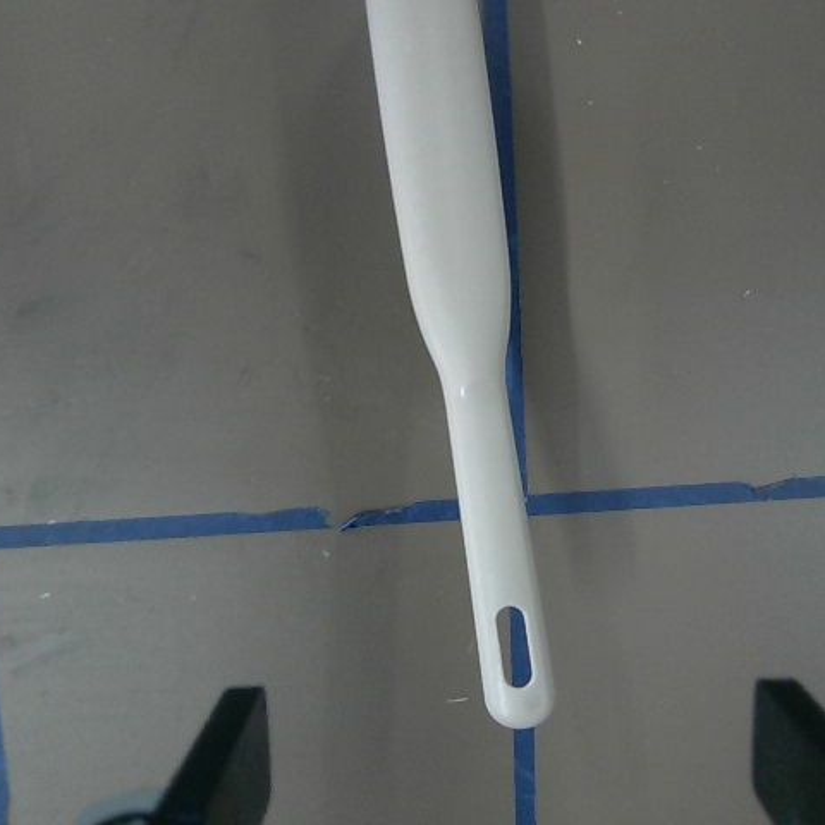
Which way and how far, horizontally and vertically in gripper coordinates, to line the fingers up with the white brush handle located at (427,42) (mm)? 19 mm left, 177 mm up
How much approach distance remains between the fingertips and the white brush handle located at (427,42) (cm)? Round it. 13 cm
